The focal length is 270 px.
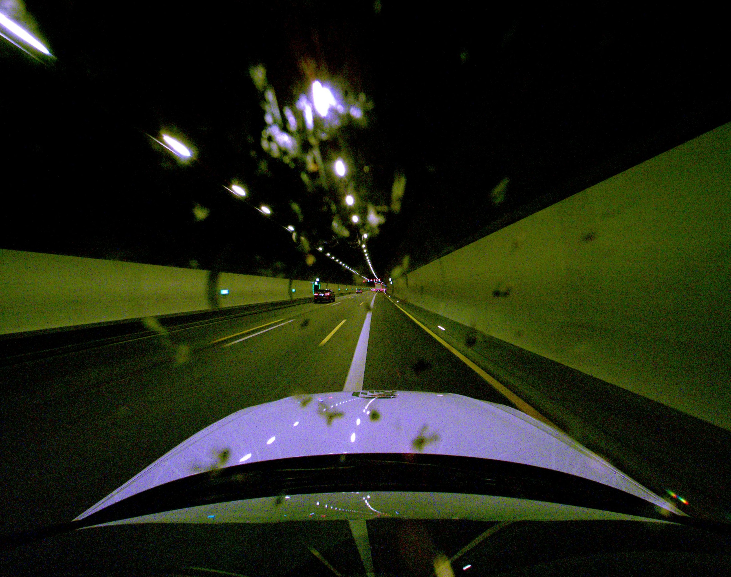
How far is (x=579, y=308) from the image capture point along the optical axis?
16.0ft

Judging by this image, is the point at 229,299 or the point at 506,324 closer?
the point at 506,324

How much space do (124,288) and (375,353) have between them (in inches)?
595

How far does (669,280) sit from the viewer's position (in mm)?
3433

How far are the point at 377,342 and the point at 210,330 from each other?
791 cm

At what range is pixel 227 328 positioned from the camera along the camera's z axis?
1181 cm

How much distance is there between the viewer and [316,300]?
2872cm

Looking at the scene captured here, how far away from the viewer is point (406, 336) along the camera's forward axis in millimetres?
8828

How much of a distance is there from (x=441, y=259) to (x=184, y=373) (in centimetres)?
1201

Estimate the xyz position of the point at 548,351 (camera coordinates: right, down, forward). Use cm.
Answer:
(352, 127, 542)

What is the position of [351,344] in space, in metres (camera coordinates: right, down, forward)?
(-0.53, 1.63, 7.76)

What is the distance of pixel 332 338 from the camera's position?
892 cm

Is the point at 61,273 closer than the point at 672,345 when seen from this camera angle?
No

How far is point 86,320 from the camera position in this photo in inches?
482

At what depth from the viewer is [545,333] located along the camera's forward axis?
18.6ft

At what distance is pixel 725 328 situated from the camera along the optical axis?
285 centimetres

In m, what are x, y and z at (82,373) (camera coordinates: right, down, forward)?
(-6.12, 1.81, 5.81)

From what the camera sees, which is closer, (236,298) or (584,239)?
(584,239)

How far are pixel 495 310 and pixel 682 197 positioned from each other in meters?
5.22

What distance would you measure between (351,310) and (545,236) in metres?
15.4

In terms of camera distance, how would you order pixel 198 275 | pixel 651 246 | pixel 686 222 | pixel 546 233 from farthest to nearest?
pixel 198 275 > pixel 546 233 > pixel 651 246 > pixel 686 222

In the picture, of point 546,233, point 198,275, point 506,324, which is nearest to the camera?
point 546,233

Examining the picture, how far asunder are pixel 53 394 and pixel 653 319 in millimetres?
9153
